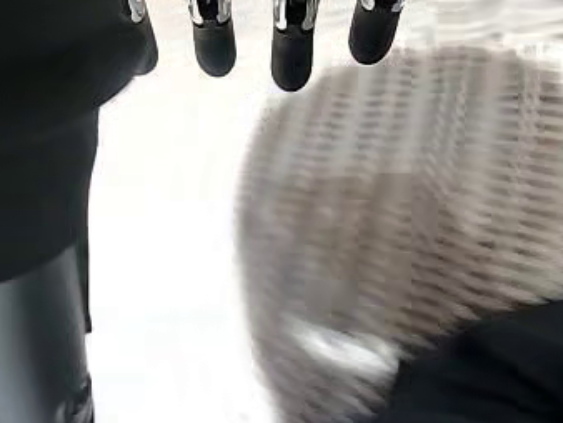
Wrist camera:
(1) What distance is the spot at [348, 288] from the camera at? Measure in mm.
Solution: 204 millimetres
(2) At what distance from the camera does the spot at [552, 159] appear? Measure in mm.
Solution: 201 millimetres
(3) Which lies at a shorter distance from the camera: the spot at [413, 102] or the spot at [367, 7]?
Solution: The spot at [367, 7]
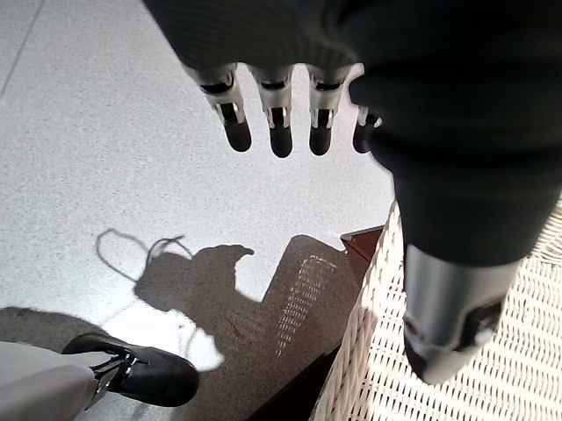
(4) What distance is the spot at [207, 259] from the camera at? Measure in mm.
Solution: 513 millimetres
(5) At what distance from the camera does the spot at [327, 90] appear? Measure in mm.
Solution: 146 millimetres
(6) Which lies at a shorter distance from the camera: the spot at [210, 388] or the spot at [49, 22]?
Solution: The spot at [210, 388]
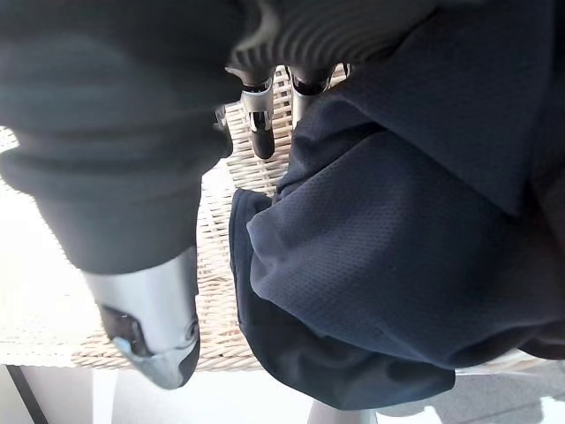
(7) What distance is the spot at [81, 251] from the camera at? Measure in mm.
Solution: 64 millimetres
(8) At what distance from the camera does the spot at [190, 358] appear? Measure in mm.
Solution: 89 millimetres
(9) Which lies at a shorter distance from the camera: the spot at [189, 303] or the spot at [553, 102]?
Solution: The spot at [553, 102]
